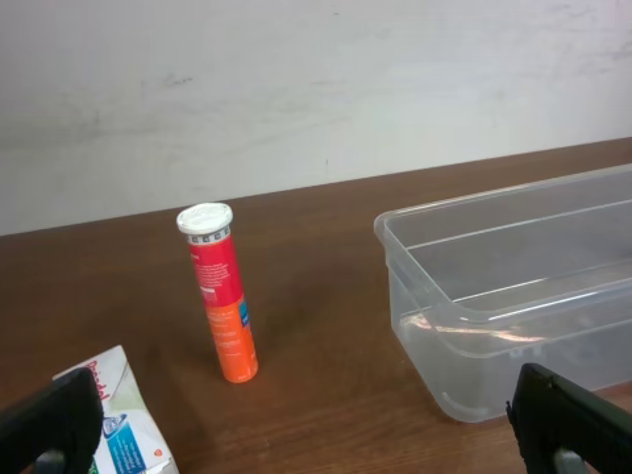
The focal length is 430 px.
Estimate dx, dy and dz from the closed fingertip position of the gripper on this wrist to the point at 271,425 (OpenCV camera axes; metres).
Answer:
(-0.028, 0.094, 0.193)

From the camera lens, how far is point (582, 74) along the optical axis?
647 mm

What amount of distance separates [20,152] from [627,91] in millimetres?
896

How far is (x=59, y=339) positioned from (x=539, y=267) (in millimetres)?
440

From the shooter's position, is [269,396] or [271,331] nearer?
[269,396]

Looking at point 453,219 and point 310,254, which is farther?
point 310,254

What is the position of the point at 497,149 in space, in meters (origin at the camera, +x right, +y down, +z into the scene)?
(0.288, -0.139, 0.682)

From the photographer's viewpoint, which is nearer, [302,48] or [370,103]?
[302,48]

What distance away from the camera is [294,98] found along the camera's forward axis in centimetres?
58.6

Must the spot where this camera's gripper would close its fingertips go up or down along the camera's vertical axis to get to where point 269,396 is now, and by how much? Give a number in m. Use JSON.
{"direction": "down", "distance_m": 0.083}

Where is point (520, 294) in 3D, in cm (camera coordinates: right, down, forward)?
(18.2, 5.1, 38.1)

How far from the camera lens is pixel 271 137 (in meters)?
0.606

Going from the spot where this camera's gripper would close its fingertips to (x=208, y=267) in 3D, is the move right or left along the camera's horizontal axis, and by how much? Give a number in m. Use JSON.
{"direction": "left", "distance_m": 0.066}

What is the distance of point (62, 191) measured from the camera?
0.585 meters

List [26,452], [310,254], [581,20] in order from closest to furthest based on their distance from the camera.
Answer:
[26,452], [310,254], [581,20]

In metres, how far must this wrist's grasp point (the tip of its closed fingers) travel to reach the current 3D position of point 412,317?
0.221

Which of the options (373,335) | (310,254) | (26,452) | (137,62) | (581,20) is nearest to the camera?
(26,452)

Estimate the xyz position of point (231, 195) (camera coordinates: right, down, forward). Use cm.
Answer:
(-12.6, -6.2, 63.6)

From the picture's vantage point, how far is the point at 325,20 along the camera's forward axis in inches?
21.53

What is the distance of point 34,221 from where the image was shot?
596mm

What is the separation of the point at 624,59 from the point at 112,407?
2.636ft

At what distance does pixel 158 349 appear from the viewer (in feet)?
1.191

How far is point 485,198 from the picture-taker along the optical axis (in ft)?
1.099

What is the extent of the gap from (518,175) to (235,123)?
410 mm

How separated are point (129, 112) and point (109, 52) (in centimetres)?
7.4

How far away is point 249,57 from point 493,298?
41.3 cm

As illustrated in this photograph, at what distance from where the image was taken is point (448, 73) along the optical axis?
1.998 ft
